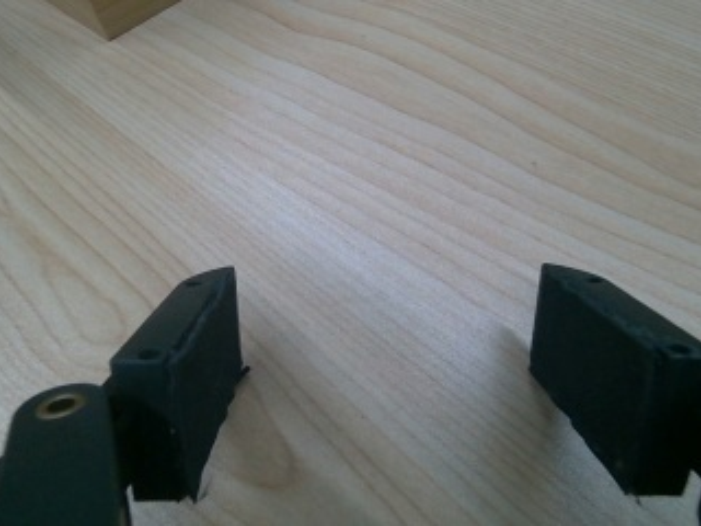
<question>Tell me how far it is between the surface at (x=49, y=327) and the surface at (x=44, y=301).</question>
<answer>0.7 cm.</answer>
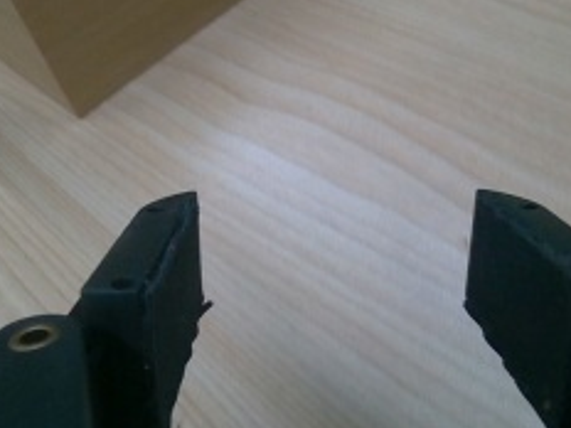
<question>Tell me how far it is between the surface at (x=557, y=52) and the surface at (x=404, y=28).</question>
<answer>6.0 cm.</answer>
